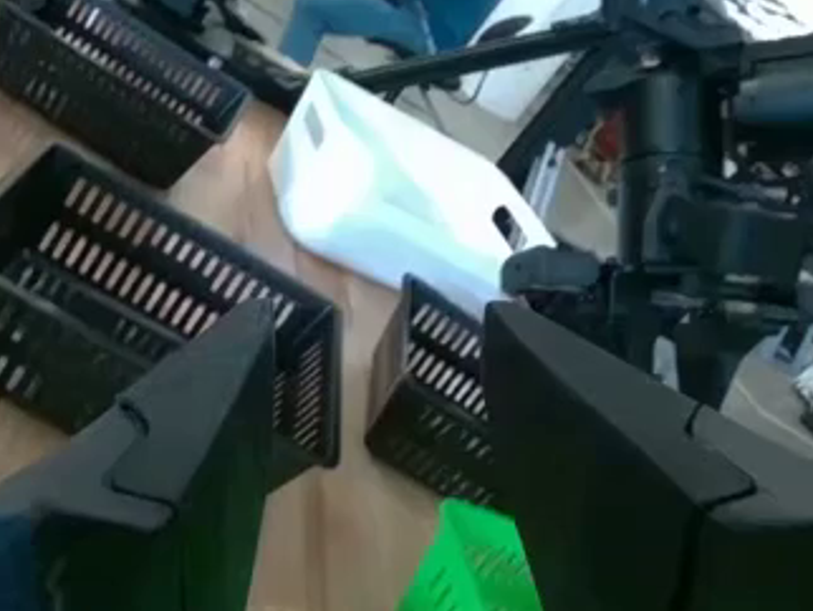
**My fingers vs the green basket seen at x=468, y=607: how far apart, left to right? Measure in mm. Just the number. Count right as positive.**
+41

**Determine the vertical component, in the gripper camera image, of the green basket seen at x=468, y=607's offset from the gripper's pointing line. Measure in mm. Just the number. Use signs: + is down.**
+173

**How far ahead of the fingertips is the green basket seen at x=468, y=607, measured along the gripper's pointing direction? Measure in mm. Just the number.**
119

**Would the hand remain short of the white basket seen at x=382, y=195 following a 250 mm forward move along its axis? True or false?**
true

